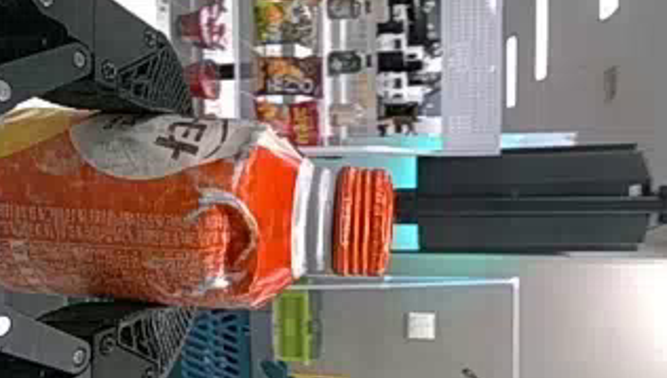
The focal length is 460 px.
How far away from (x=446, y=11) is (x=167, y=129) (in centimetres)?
156.8

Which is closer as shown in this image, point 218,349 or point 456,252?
point 218,349

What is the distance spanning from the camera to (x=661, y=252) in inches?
82.75

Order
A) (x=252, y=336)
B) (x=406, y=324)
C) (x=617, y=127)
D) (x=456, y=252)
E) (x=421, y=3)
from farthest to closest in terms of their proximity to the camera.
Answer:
1. (x=421, y=3)
2. (x=617, y=127)
3. (x=406, y=324)
4. (x=456, y=252)
5. (x=252, y=336)

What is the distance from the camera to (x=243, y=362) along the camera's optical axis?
1.769ft

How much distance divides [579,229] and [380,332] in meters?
1.161

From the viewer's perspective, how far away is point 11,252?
15.1cm

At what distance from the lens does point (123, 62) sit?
137mm

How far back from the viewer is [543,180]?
137.9cm

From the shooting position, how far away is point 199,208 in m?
0.134

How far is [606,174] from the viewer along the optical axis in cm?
135.2

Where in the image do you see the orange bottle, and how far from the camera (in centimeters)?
(123,216), 13.9 centimeters

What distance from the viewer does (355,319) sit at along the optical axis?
2266mm

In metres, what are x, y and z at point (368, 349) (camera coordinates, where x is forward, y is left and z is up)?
(2.251, -0.176, -0.804)

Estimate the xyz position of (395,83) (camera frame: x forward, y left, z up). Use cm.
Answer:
(763.1, -104.6, 175.1)

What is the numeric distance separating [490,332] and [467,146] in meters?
1.049

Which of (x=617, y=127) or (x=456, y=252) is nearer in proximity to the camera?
(x=456, y=252)

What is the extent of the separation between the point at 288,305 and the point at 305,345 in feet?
0.618
